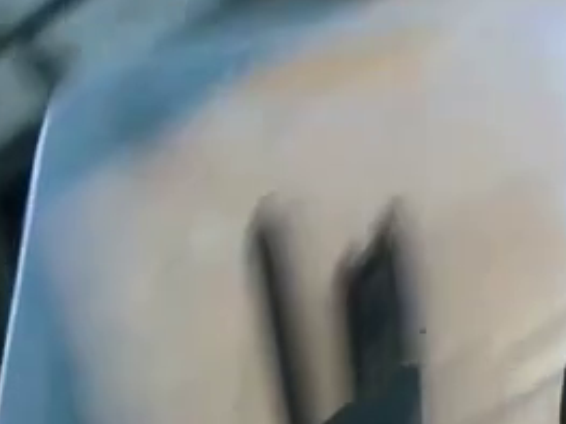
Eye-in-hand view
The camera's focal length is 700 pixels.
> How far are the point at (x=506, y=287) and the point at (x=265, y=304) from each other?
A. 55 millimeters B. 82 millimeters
B. 82 millimeters
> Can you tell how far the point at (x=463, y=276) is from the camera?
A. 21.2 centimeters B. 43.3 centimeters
A. 21.2 centimeters
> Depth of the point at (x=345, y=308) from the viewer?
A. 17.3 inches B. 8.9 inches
B. 8.9 inches
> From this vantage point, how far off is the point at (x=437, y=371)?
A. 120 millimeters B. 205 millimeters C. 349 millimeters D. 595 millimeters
B. 205 millimeters
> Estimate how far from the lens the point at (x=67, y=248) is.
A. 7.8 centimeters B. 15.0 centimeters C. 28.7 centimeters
C. 28.7 centimeters
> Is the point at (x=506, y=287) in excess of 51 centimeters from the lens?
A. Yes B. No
B. No
